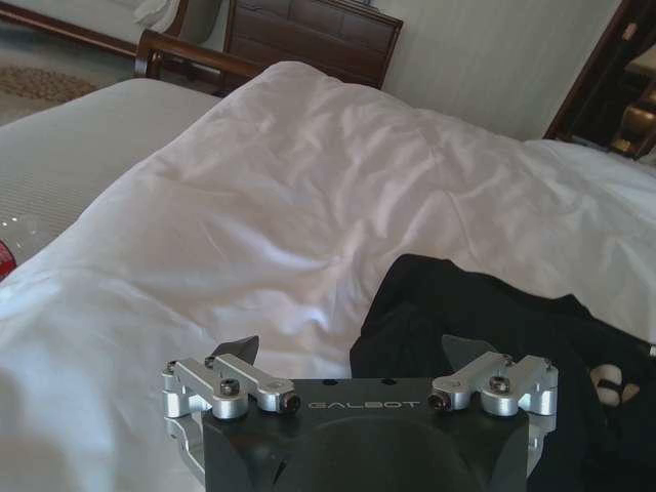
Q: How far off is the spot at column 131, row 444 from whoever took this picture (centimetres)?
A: about 22.9 centimetres
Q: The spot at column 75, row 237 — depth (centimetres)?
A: about 32.9 centimetres
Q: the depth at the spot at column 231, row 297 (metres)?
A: about 0.353 metres
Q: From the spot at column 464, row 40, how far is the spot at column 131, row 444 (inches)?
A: about 140.1 inches
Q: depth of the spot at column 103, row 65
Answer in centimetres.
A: about 283.6 centimetres
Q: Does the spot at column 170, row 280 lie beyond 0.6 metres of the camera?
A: no
